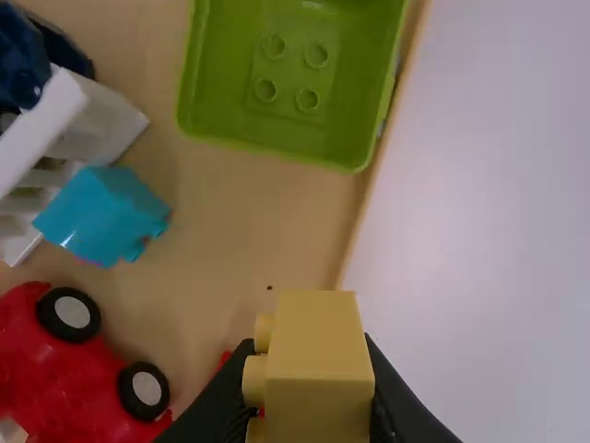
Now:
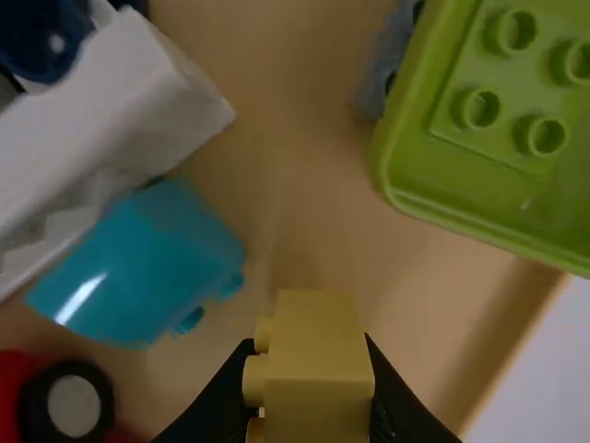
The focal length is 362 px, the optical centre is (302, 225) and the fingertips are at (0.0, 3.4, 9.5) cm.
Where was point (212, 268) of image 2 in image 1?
[141, 217]
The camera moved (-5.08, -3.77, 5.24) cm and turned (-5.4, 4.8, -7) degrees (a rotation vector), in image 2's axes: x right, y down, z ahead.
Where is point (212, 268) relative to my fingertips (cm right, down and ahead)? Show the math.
Match in image 1: (141, 217)
Lens distortion: small
With the camera's turn undone = (141, 217) rotated by (5.4, -4.8, 7) degrees = (106, 159)
Disparity in y = 159 − 268 = -109 px
Pixels from centre = 159 − 225 = -66 px
Depth = (focal length × move down − pixels from centre × move ahead) / disparity = (362 × (-3.77) − (-66) × 5.24) / (-109) = (-1364.74 − (-345.84)) / (-109) = -1018.9 / (-109) = 9.3 cm
Right of the camera = (x − centre x) × depth / focal length = (212 − 302) × 9.3 / 362 = -2.3 cm
Down from the camera = (y − centre y) × depth / focal length = (268 − 225) × 9.3 / 362 = 1.1 cm
From the fingertips = (right, down, depth) − fingertips = (-2.3, 1.1, 9.3) − (0.0, 3.4, 9.5) = (-2.3, -2.3, -0.2) cm
Between the fingers? no
